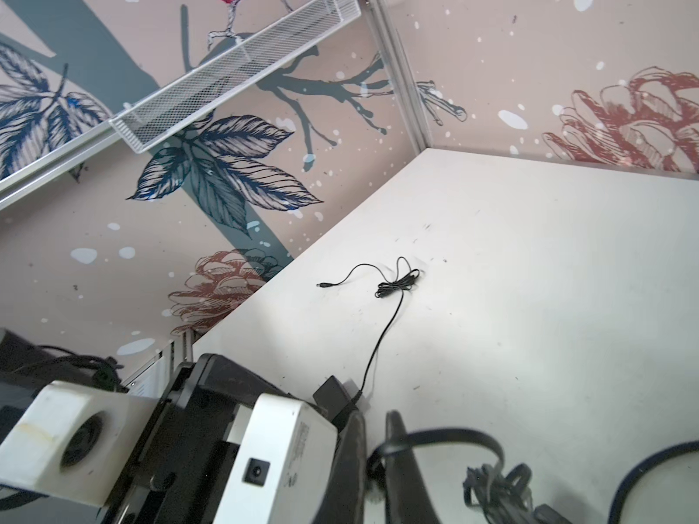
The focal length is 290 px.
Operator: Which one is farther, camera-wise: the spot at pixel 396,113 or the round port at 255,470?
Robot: The spot at pixel 396,113.
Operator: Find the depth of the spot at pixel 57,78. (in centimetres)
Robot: 49.5 centimetres.
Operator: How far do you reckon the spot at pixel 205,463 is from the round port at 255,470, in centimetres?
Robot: 9.4 centimetres.
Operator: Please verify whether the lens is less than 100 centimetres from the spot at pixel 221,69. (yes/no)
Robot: Yes.
